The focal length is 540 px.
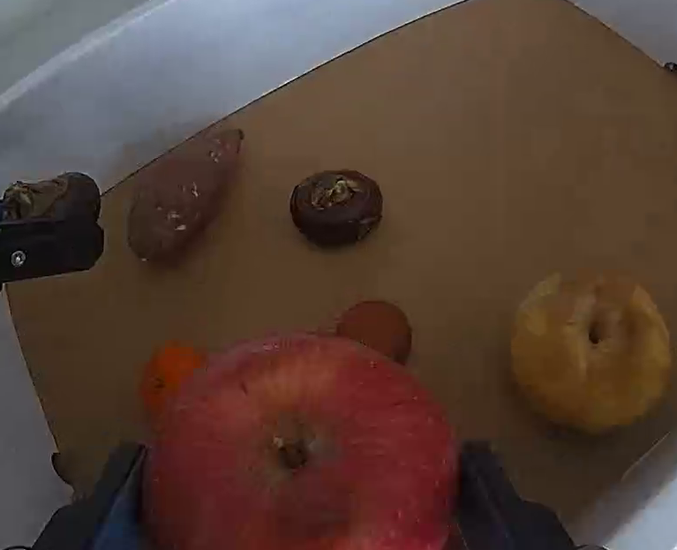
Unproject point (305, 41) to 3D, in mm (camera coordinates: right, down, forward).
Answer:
(-18, -146, 316)

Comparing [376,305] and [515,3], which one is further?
[515,3]

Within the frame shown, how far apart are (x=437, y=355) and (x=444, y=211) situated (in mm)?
77

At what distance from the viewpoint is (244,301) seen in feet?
0.853

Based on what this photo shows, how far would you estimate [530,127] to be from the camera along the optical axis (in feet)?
0.956

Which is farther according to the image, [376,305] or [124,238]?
[124,238]

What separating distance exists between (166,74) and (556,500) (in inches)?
11.22

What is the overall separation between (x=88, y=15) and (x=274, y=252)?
1.657 m

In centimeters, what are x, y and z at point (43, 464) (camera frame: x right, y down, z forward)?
(-13.6, 8.7, 21.4)

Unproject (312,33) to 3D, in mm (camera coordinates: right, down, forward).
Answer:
(-14, -150, 315)

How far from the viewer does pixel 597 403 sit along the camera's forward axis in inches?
6.78

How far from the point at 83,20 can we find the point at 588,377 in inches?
70.63

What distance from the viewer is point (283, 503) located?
0.091 metres

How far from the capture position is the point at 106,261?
0.935 ft

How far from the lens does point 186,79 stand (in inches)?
11.33

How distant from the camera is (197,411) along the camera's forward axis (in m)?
0.104

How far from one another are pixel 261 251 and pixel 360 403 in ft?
0.578

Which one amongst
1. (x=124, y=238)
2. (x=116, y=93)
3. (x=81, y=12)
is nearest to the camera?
(x=116, y=93)

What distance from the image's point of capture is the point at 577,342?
0.178 meters

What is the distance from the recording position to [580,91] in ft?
0.991

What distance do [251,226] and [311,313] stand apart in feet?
0.205

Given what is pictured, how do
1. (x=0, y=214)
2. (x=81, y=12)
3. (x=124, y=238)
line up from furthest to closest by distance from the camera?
(x=81, y=12) > (x=124, y=238) > (x=0, y=214)

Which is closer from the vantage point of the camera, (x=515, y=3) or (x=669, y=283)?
(x=669, y=283)
